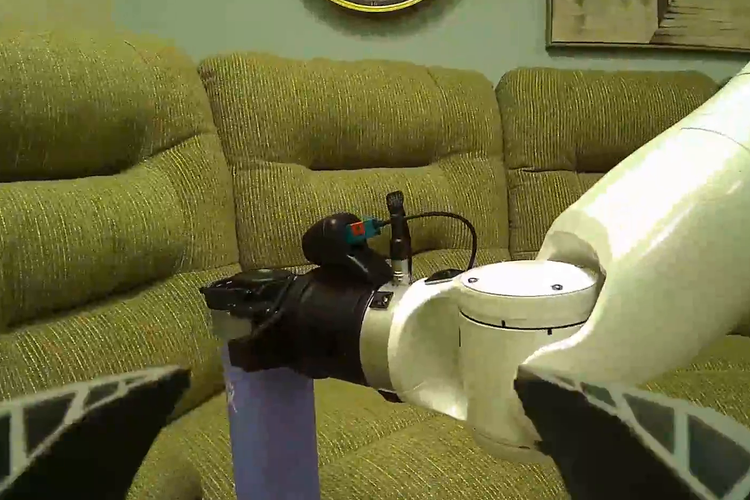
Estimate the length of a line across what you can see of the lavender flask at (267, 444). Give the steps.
Physical size ~ 6.9 cm
Edges: (232, 448), (315, 440)
Apparent size = sqrt((315 - 232)**2 + (448 - 440)**2) = 83 px
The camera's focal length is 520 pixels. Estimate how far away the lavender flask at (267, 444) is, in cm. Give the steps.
Depth = focal length * physical size / apparent size = 520 * 6.9 / 83 = 43.2 cm
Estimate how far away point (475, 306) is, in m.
0.27
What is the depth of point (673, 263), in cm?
24.7
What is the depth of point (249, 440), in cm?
40.6
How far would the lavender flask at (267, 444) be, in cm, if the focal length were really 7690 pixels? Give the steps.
Depth = focal length * physical size / apparent size = 7690 * 6.9 / 83 = 639.3 cm
